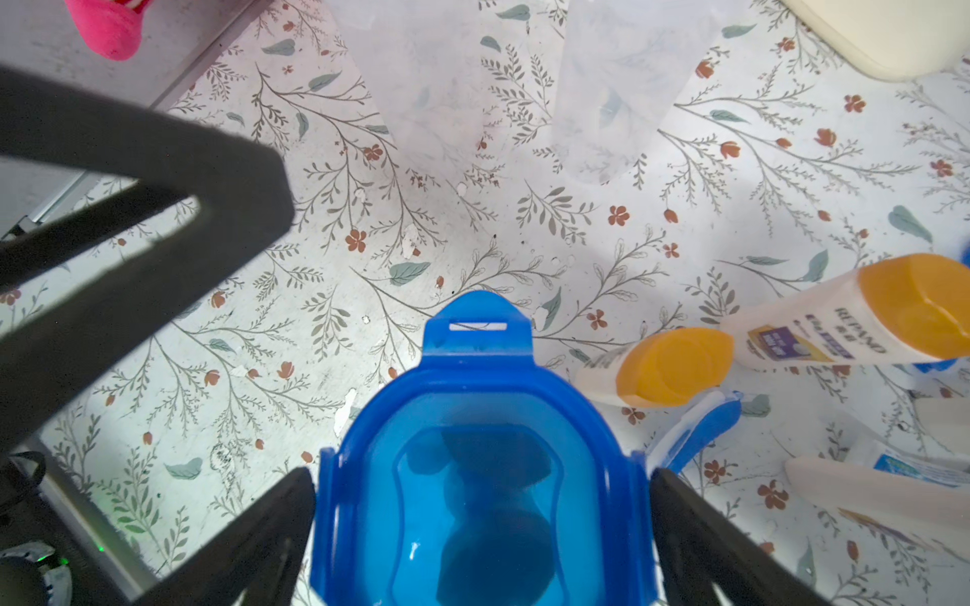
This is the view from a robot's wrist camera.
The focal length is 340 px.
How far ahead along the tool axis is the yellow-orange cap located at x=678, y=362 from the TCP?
4 centimeters.

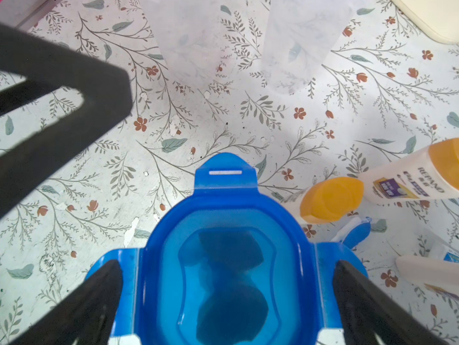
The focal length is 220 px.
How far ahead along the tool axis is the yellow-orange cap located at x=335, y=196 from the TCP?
5 centimeters.

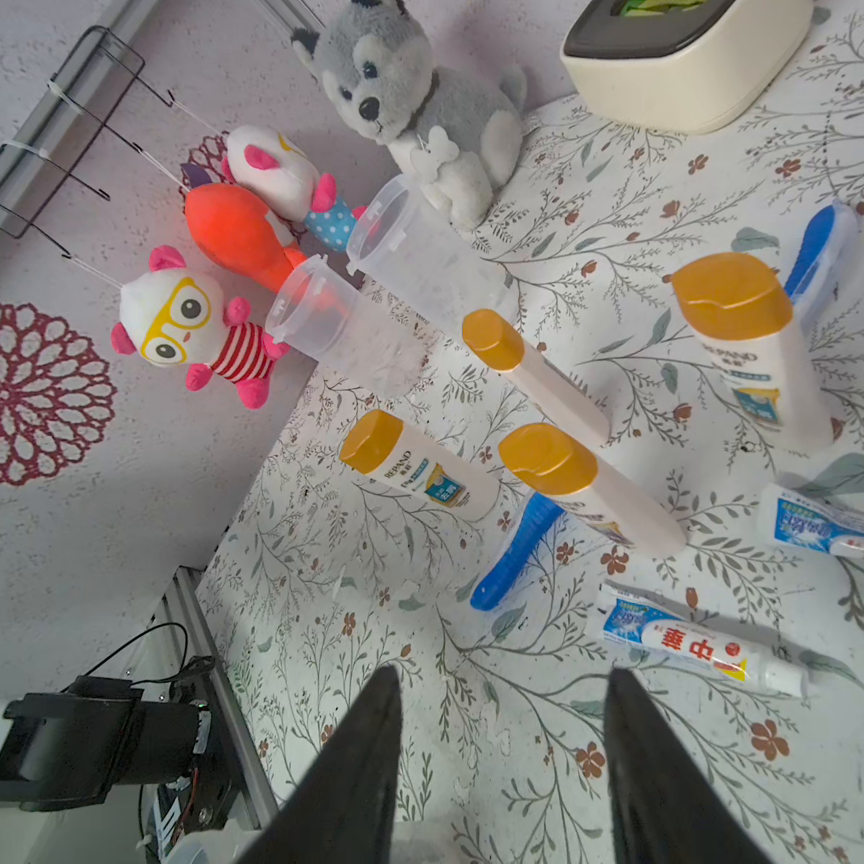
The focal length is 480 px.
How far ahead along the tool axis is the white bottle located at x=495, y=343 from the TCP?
18 centimeters.

